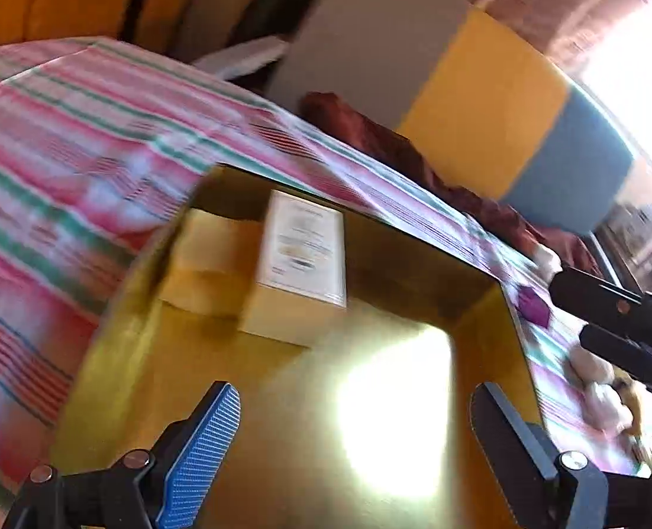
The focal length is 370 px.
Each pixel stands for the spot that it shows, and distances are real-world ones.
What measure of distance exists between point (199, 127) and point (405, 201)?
0.264m

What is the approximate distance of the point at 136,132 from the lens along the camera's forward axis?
32.1cm

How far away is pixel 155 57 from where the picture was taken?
457mm

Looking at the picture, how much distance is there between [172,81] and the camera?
42.5cm

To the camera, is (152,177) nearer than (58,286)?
No

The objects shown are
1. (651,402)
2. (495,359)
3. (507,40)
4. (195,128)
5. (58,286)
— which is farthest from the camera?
(507,40)

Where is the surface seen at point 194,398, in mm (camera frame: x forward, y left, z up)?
(183, 74, -73)

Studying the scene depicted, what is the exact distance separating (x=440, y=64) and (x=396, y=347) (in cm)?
85.3

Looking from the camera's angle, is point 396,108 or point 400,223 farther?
point 396,108

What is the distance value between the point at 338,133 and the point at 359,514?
1.598 ft

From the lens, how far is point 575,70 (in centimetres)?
96.2

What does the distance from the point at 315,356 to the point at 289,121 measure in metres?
0.338

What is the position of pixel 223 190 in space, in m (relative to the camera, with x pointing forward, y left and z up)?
(0.267, 0.079, 0.057)

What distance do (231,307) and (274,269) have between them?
4.0cm

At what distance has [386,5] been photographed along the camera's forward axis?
0.780 m

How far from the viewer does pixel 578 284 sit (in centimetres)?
12.0

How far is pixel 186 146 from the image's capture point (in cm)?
33.8

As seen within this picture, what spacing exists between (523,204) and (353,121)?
70.1cm

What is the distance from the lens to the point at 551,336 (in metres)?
0.394

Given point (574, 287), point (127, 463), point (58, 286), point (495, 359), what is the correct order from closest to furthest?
1. point (127, 463)
2. point (574, 287)
3. point (58, 286)
4. point (495, 359)

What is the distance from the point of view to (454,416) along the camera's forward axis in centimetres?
24.8

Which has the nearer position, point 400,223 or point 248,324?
point 248,324

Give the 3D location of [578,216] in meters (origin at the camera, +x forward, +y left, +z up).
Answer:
(0.966, -0.811, 0.169)
